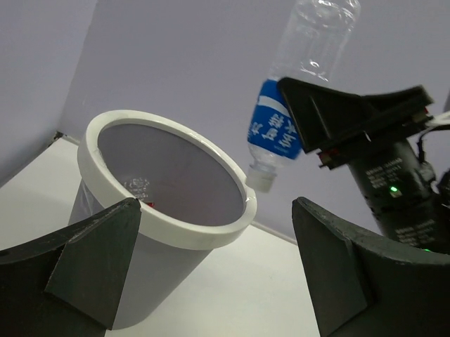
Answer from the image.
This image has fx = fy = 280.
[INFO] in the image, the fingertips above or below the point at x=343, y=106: below
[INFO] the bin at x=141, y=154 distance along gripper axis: 24 centimetres
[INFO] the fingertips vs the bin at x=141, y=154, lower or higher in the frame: lower
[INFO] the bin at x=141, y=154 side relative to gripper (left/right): left
